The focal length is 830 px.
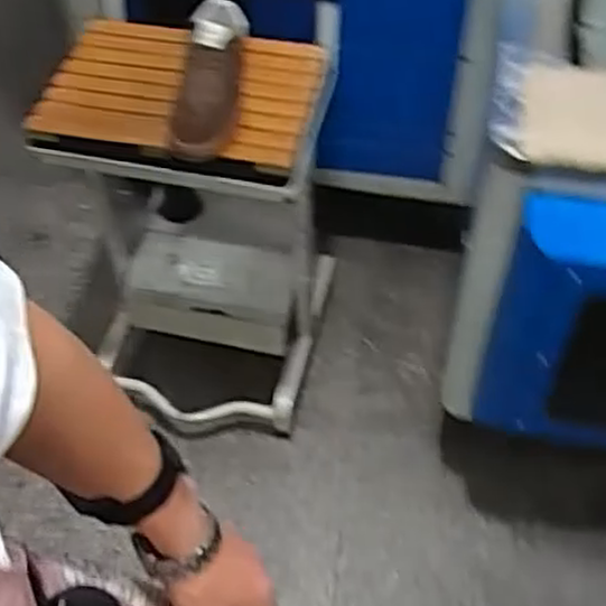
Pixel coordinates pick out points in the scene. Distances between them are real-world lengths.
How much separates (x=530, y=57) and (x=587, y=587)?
923 mm

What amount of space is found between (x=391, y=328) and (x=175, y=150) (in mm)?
726

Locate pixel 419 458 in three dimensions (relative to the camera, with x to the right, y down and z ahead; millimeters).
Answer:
(218, 293, 1552)

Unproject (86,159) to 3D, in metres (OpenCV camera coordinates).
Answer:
(-0.305, -0.201, 1.179)

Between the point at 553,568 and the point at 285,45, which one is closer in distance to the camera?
the point at 285,45

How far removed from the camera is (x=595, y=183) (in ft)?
3.067

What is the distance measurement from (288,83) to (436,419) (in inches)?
28.89

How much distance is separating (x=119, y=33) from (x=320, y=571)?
944mm

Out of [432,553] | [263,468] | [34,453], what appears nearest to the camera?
[34,453]

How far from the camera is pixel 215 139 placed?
43.73 inches

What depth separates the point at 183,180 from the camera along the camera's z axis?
1.170 m

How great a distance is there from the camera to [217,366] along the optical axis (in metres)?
1.582

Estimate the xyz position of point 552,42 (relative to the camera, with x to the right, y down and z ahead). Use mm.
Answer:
(356, -372, 1197)

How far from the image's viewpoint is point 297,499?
1495mm

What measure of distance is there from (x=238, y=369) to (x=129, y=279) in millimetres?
263

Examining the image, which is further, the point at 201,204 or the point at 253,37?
the point at 201,204

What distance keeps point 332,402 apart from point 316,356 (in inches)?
4.20

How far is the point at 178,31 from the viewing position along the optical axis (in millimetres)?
1296

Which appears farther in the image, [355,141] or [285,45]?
[355,141]

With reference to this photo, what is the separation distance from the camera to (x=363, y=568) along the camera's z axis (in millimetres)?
1398

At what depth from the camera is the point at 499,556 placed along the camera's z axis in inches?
58.35

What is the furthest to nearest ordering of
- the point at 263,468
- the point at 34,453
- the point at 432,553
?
the point at 263,468 > the point at 432,553 > the point at 34,453

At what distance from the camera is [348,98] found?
63.36 inches
